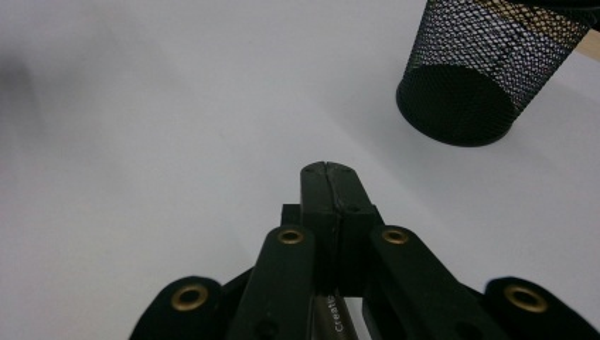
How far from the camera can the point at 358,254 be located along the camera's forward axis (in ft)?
0.24

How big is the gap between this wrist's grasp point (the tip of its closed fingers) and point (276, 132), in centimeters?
11.2

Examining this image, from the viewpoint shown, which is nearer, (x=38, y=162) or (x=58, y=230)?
(x=58, y=230)

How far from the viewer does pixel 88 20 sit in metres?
0.30

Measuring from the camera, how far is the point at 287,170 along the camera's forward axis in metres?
0.20

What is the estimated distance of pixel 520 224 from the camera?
17.5 cm

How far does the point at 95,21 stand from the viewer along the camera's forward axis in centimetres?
29.9

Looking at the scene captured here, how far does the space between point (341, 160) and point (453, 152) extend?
76 millimetres

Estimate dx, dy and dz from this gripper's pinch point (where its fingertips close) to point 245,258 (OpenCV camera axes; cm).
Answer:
(-3.8, 4.1, 5.3)

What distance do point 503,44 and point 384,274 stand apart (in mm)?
147

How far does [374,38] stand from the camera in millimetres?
281

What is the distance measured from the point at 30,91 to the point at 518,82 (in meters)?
0.34

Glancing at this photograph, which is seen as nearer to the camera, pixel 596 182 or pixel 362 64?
pixel 596 182

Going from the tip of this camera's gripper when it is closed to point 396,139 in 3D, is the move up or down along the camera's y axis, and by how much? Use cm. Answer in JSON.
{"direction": "up", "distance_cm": 2.7}

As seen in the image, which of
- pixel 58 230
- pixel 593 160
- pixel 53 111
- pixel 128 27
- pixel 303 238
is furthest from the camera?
pixel 128 27

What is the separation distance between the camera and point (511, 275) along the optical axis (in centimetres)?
15.9

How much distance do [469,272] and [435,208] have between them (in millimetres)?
38

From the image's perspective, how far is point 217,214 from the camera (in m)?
0.18

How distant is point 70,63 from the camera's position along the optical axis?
262 millimetres

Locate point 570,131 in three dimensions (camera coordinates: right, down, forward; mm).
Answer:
(191, -27, 214)

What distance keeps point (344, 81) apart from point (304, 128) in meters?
0.06

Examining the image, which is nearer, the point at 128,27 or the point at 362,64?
the point at 362,64

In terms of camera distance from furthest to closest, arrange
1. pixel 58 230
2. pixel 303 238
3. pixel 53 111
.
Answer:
pixel 53 111, pixel 58 230, pixel 303 238

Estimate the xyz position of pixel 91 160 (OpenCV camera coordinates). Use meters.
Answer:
(-0.138, -0.006, 0.203)

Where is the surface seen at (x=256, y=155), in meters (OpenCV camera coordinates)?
(-0.028, -0.009, 0.205)

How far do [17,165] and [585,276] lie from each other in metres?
0.34

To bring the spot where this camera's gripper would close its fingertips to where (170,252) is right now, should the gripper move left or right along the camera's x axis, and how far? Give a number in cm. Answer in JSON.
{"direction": "left", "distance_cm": 7.9}
